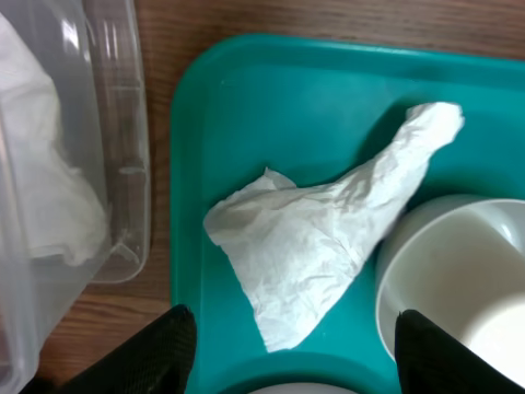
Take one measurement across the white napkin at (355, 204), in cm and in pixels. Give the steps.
Physical span: about 15.4 cm
Edge pixels: (242, 285), (455, 134)
Apparent span = sqrt((455 - 242)^2 + (285 - 134)^2) = 261 px
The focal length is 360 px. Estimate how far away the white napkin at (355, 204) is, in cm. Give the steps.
Depth = focal length * physical span / apparent span = 360 * 15.4 / 261 = 21.2 cm
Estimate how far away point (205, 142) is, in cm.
20.9
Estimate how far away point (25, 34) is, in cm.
17.2
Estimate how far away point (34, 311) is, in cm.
12.7
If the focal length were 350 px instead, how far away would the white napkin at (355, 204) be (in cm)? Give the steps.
Depth = focal length * physical span / apparent span = 350 * 15.4 / 261 = 20.7 cm
